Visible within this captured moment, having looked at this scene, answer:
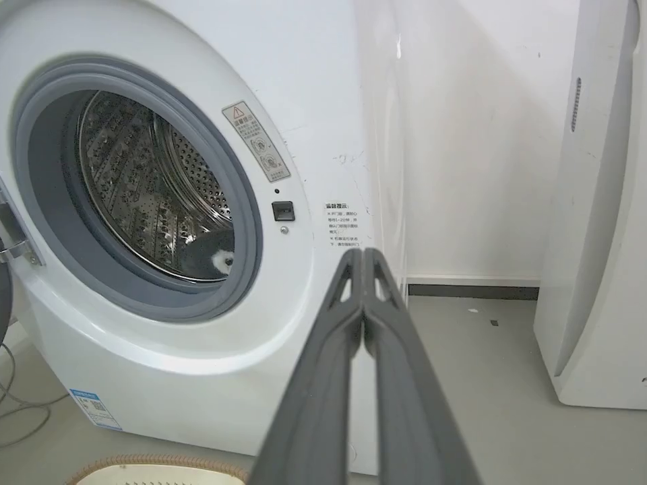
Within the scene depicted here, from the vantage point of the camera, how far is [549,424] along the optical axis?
22.37 inches

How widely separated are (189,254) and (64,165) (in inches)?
8.42

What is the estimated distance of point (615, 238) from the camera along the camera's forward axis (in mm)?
415

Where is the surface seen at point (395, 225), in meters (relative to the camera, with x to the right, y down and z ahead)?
(0.123, -0.029, 0.554)

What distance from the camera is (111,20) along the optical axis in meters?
0.318

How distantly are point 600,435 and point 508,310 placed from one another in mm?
348

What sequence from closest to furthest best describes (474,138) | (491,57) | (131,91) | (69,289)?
1. (131,91)
2. (69,289)
3. (491,57)
4. (474,138)

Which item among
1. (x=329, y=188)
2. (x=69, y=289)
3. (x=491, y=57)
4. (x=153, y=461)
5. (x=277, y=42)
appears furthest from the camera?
(x=491, y=57)

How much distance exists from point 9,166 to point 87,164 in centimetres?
9.5

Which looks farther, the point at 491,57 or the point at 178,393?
the point at 491,57

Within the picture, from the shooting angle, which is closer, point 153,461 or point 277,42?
point 277,42

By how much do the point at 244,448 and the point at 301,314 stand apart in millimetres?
357

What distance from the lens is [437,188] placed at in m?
0.791

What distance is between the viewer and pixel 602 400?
1.808 feet

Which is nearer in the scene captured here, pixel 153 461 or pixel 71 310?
pixel 153 461

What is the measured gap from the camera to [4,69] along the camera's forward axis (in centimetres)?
38.1

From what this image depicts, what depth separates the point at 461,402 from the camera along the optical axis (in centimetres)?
64.3

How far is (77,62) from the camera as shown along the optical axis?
351mm

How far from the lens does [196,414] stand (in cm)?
57.3

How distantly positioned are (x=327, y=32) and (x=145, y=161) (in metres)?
0.457

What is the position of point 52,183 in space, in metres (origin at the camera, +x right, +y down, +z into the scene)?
(-0.369, -0.081, 0.478)

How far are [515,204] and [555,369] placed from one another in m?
0.376

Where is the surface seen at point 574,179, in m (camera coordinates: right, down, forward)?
(0.405, -0.102, 0.491)
